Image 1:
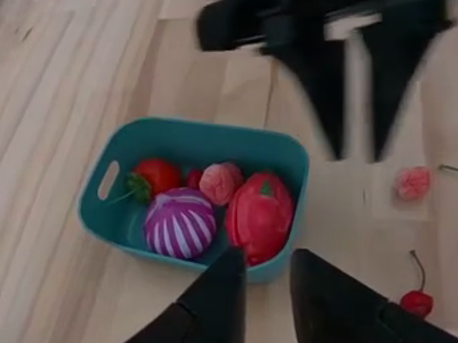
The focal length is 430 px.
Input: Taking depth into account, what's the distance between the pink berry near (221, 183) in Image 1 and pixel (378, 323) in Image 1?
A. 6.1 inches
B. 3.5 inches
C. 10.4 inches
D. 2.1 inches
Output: C
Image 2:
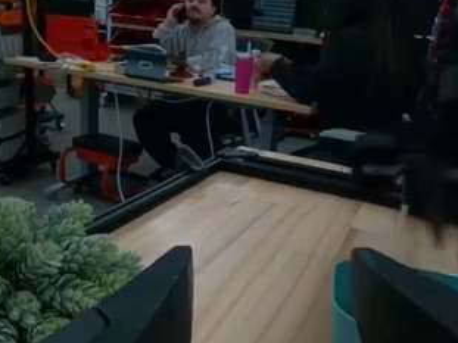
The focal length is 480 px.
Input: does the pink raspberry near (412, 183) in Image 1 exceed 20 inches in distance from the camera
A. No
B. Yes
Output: A
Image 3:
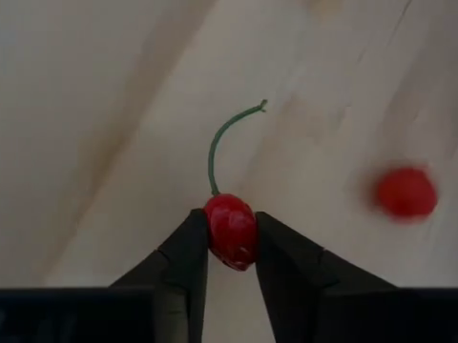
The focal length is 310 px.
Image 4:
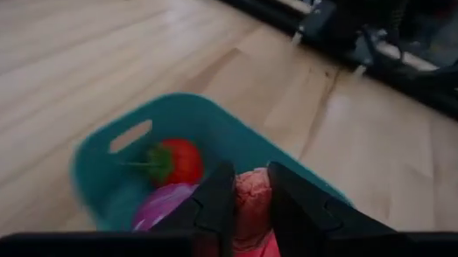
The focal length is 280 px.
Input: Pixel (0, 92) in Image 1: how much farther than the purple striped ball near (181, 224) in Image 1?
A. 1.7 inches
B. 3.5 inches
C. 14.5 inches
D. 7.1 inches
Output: D
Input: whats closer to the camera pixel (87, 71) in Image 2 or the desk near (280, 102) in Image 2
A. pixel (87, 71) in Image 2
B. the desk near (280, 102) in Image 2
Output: B
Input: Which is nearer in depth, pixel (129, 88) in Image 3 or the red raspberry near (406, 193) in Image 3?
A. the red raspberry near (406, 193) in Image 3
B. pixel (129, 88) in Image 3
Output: B
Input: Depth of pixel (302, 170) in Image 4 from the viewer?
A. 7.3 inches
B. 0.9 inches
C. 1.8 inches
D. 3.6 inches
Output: A
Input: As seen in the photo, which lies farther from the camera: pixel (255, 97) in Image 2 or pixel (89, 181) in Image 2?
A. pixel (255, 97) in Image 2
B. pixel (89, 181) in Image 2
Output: B
